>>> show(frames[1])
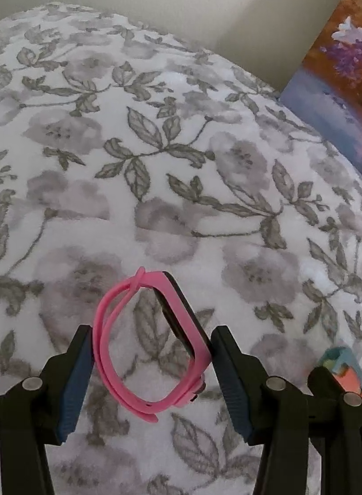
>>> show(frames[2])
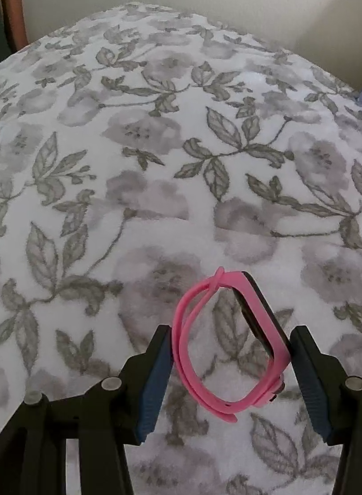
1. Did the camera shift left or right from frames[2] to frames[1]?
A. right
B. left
A.
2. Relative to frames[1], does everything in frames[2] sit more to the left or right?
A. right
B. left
A.
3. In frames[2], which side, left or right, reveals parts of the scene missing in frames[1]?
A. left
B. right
A.
